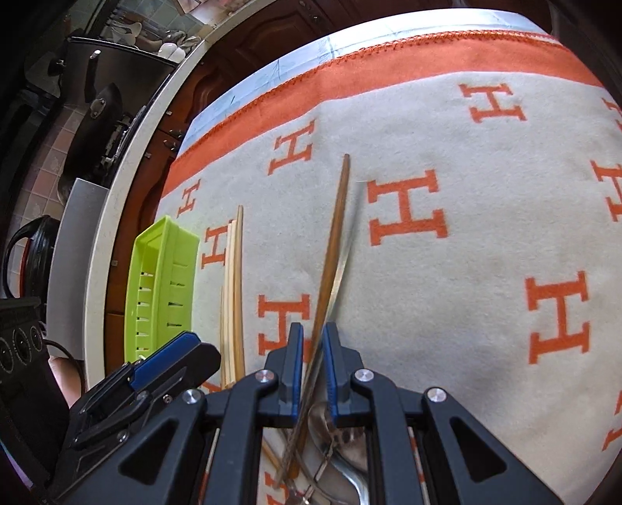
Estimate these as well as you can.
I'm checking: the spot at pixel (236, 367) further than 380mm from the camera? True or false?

False

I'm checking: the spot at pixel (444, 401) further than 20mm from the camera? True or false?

True

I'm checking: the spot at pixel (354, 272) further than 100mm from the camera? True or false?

True

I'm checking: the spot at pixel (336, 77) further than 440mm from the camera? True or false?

False

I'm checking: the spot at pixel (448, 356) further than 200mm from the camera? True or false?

False

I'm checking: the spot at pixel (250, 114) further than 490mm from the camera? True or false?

False

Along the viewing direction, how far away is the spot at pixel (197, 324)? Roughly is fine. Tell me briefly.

The camera is 213mm from the spot at pixel (197, 324).

